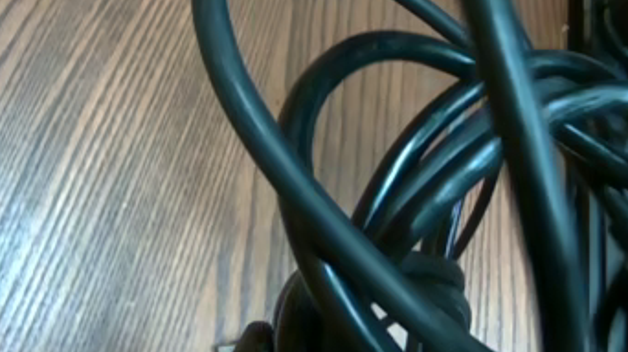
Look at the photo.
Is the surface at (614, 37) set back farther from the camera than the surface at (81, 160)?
yes
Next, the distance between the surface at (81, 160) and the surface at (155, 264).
56 millimetres
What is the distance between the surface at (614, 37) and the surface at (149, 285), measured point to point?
333 millimetres
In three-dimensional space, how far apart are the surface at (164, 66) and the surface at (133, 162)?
52 millimetres
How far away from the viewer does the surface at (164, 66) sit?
292 millimetres
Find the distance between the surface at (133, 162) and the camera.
272 millimetres
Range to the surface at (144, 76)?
287 millimetres
